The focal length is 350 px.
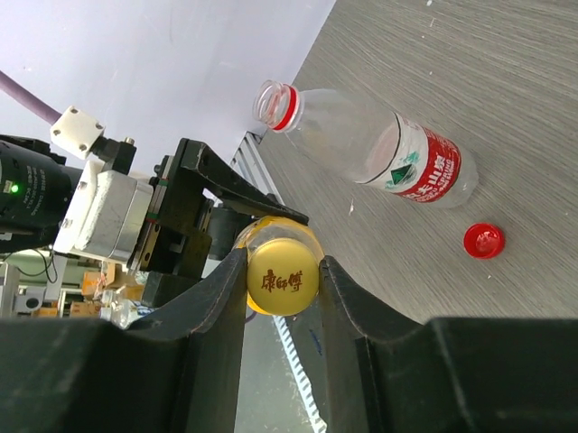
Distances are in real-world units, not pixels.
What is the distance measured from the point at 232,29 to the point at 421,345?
0.706 metres

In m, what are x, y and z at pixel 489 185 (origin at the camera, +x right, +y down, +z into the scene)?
(0.184, -0.029, 0.326)

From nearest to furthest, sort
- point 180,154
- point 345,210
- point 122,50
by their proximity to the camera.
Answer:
point 180,154
point 345,210
point 122,50

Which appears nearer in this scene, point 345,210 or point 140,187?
point 140,187

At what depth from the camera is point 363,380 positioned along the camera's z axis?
0.061m

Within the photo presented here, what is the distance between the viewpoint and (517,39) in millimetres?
329

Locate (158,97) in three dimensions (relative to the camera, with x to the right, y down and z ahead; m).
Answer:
(-0.254, -0.228, 0.678)

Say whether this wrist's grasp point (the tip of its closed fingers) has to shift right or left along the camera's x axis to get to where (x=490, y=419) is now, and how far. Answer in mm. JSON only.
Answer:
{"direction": "right", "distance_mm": 20}

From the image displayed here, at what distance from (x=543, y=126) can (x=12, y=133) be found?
31.11 inches

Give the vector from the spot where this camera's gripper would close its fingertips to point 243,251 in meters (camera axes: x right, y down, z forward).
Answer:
(-0.016, -0.004, -0.008)

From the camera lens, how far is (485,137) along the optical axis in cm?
33.7

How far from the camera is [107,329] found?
0.040m

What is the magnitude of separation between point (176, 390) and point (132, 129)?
2.411ft

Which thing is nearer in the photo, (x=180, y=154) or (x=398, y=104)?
(x=180, y=154)

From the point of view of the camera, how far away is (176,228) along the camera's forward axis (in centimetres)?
25.1

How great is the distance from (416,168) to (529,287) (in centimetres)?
13.4

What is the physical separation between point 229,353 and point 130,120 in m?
0.693

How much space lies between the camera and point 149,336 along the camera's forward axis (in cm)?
6.3

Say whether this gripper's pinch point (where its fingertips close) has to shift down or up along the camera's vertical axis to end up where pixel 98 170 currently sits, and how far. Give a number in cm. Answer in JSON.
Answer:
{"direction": "up", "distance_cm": 4.1}

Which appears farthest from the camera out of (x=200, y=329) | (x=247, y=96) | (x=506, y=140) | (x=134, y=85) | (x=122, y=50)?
(x=247, y=96)

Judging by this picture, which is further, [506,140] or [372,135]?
[506,140]

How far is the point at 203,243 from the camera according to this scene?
0.293m

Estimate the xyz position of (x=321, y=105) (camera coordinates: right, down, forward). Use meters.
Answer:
(0.021, -0.075, 0.238)

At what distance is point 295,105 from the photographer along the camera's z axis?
0.755 feet

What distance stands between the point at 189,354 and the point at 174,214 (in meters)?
0.193

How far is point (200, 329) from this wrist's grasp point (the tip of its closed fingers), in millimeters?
80

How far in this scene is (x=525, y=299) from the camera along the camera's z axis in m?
0.284
